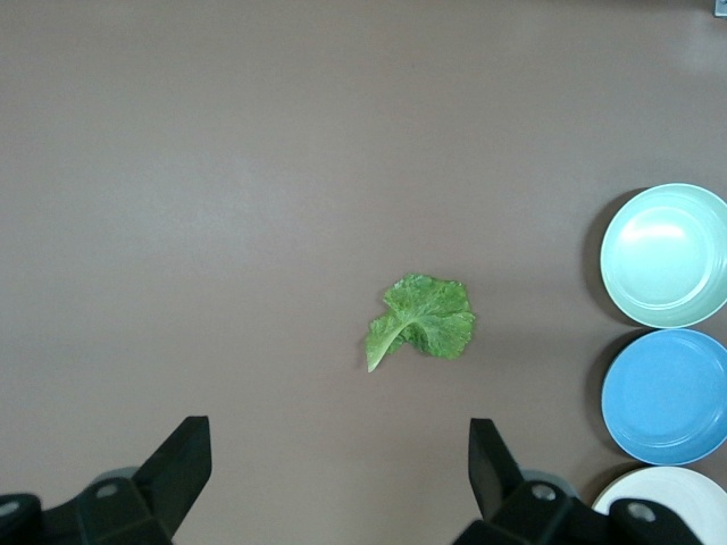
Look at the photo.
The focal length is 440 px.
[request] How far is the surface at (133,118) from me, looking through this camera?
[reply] around 59.8 centimeters
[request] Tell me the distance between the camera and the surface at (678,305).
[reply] around 61.6 centimeters
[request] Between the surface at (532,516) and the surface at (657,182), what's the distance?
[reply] around 66.3 centimeters
